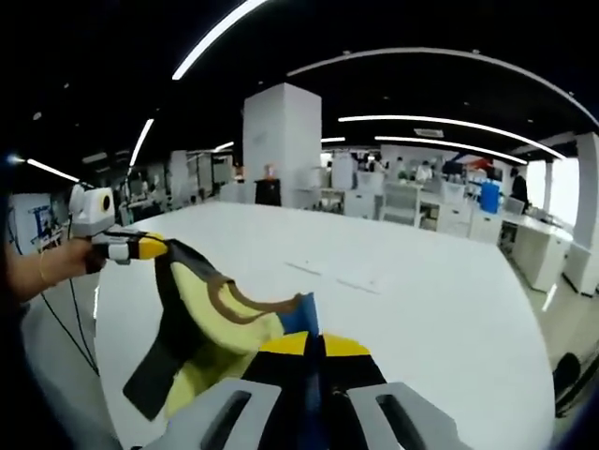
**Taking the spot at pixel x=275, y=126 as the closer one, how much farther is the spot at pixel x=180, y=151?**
roughly 1.68 m

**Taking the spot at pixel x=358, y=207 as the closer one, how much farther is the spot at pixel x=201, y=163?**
roughly 2.65 m

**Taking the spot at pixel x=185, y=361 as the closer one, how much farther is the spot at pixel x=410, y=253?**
roughly 0.40 m

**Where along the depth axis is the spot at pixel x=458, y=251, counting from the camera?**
roughly 0.60 m

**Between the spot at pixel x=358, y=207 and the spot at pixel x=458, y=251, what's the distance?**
roughly 1.81 m

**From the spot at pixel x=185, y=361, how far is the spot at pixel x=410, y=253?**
roughly 0.67 m

